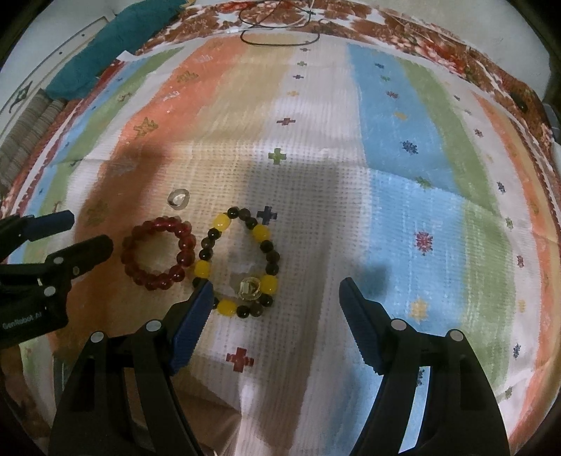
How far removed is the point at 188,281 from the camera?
0.521 feet

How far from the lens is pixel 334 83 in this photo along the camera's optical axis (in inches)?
9.90

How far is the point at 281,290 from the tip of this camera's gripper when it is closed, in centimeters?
2.7

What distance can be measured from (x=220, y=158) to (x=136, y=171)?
10.7cm

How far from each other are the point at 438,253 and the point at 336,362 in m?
0.130

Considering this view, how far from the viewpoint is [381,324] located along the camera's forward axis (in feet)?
0.248

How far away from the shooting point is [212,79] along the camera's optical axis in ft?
0.875

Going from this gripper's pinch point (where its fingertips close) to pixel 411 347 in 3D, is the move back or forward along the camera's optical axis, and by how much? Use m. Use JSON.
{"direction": "back", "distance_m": 0.070}

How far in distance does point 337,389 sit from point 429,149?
0.870 ft

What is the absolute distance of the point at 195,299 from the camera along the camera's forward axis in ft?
0.308

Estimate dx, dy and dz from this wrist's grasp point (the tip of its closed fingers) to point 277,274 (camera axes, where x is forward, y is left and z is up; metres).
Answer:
(0.030, 0.003, 0.003)

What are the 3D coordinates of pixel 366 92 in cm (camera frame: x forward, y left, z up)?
(24.4, -12.4, 19.5)

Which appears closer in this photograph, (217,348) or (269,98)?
(217,348)

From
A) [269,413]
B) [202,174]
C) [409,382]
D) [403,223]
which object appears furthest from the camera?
[202,174]

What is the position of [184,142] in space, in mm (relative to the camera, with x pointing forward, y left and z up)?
(212, 107, 98)

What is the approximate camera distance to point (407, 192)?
0.171 metres

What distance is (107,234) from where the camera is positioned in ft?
0.562

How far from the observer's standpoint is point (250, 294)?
0.152 meters

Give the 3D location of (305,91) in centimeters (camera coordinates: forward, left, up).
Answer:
(24.2, -3.4, 18.2)

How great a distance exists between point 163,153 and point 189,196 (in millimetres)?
77

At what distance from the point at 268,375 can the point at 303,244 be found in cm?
10.5

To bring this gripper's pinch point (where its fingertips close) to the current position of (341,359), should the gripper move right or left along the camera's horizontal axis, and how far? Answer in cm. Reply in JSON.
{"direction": "right", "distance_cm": 4.2}

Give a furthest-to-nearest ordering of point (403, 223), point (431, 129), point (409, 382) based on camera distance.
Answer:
point (431, 129) → point (403, 223) → point (409, 382)

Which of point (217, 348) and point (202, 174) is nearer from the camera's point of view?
point (217, 348)

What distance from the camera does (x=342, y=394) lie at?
0.116 m

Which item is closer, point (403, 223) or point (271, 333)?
point (271, 333)

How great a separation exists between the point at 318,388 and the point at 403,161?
0.221 metres
